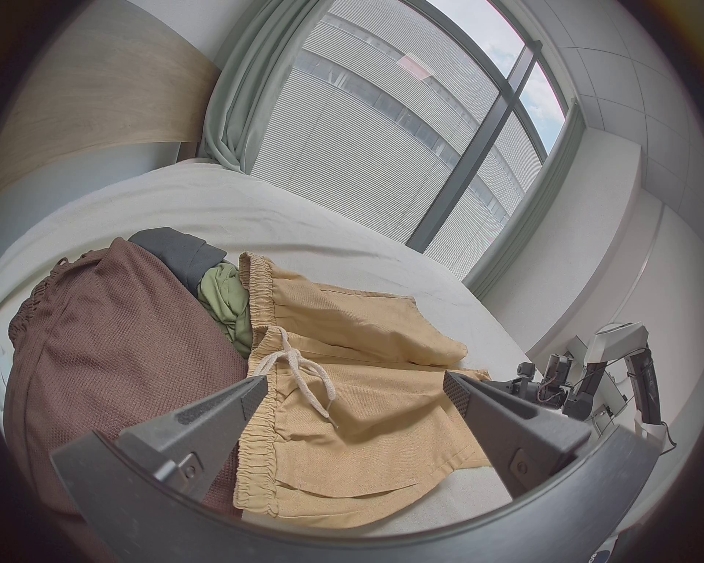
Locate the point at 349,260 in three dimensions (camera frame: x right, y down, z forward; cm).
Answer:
(-0.5, -6.5, 57.1)

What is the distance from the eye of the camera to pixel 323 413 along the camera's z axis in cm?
17.0

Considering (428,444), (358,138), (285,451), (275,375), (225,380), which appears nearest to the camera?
(285,451)

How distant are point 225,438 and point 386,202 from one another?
1.404 meters

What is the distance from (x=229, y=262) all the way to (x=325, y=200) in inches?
39.94

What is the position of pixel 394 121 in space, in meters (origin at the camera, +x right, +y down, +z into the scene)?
(0.271, -0.997, 0.943)

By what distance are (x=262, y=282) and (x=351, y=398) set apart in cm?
17.8

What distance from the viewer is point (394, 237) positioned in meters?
1.465

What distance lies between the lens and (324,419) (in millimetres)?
171

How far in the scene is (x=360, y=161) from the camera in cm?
106.4

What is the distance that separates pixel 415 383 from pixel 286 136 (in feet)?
4.046

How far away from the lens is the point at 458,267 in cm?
168.0

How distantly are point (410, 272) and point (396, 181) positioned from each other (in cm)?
75.5

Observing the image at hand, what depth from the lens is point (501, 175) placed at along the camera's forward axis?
3.956 ft

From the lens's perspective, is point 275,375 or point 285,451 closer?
point 285,451

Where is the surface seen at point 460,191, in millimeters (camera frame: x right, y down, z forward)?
(819, -675, 1214)

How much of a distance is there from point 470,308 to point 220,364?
1.054 meters

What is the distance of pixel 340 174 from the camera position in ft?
3.554

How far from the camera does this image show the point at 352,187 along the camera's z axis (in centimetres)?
115.2

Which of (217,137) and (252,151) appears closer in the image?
(217,137)

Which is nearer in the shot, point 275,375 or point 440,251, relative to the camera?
point 275,375

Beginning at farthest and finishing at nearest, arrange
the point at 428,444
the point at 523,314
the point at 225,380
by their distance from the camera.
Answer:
the point at 523,314
the point at 428,444
the point at 225,380

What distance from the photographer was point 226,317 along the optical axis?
7.75 inches
